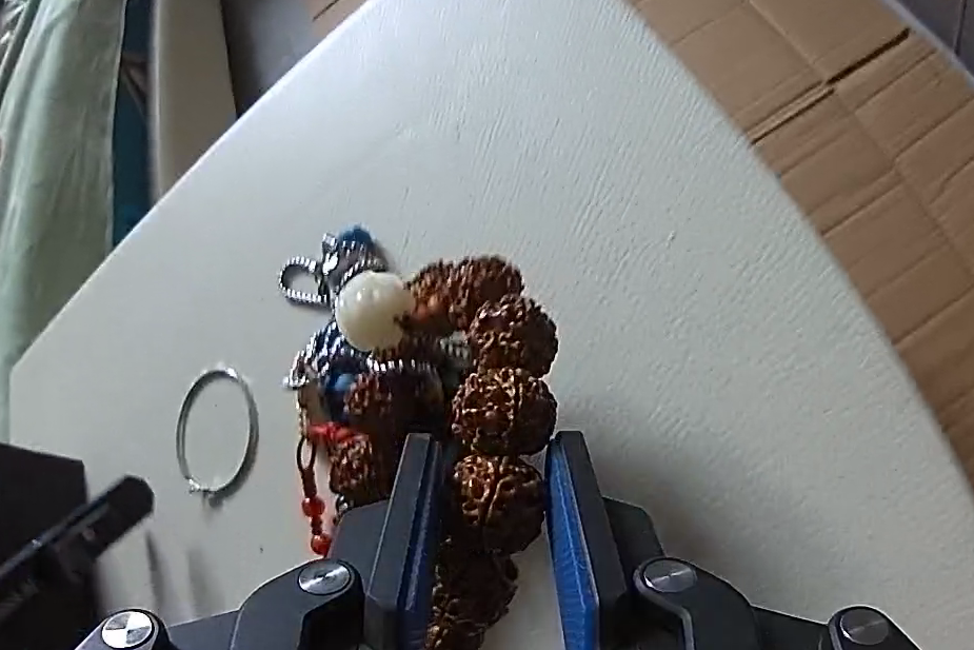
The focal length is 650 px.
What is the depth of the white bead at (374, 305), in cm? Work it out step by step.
True size ≈ 1.9 cm
Edge pixels: (361, 350), (384, 272)
Size in the image = √((384 - 361)² + (350 - 272)²) = 81 px
Distance from the camera = focal length · true size / size in the image = 650 · 1.9 / 81 = 15.2 cm
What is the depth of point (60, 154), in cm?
53.9
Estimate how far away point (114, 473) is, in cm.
26.8
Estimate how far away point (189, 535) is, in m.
0.230
